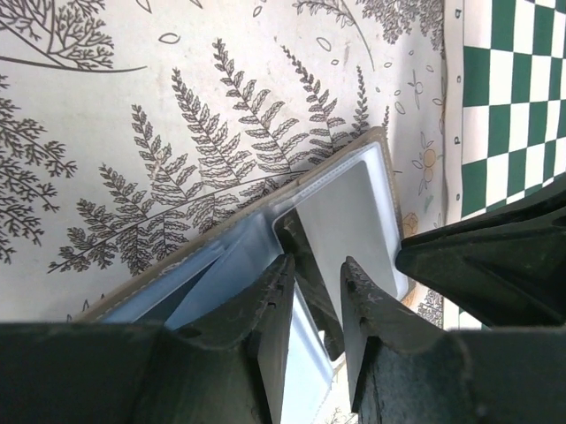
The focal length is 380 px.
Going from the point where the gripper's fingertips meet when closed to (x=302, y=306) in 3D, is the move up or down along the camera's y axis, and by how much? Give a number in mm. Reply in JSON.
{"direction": "down", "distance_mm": 19}

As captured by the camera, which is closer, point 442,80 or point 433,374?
point 433,374

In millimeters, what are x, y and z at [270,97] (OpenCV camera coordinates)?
(-5, -45, 150)

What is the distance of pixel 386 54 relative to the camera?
0.186 m

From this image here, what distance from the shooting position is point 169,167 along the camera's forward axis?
13.1 centimetres

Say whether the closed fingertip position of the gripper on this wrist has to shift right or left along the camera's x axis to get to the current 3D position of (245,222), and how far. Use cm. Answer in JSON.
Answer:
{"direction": "left", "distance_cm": 2.7}

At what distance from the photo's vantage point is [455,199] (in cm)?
24.2

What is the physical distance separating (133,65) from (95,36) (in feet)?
0.039

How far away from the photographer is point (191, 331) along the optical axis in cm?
7.6

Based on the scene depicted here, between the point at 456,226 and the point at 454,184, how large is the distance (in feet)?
0.199

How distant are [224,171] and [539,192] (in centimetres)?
15.4

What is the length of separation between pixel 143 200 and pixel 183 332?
0.063m

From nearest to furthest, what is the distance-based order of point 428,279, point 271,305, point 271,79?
point 271,305 → point 271,79 → point 428,279

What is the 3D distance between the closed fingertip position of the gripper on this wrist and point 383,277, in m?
0.064

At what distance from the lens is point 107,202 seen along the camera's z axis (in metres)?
0.121

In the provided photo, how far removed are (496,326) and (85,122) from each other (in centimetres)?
18.8

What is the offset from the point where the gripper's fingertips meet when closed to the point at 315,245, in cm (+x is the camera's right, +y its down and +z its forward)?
(0.1, -0.6, 1.1)

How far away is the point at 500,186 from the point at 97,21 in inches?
11.05

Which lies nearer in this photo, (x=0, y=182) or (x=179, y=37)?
(x=0, y=182)

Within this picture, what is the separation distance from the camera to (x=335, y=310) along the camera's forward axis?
173 mm

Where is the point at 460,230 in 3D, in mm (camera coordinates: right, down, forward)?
(91, 9, 187)

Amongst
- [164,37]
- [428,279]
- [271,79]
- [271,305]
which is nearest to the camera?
[271,305]

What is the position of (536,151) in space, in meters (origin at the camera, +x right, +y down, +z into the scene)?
(0.225, -0.054, 0.316)

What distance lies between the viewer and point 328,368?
177mm

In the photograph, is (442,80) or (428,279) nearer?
(428,279)

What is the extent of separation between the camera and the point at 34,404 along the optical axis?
0.032 metres

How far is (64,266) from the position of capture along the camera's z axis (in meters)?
0.117
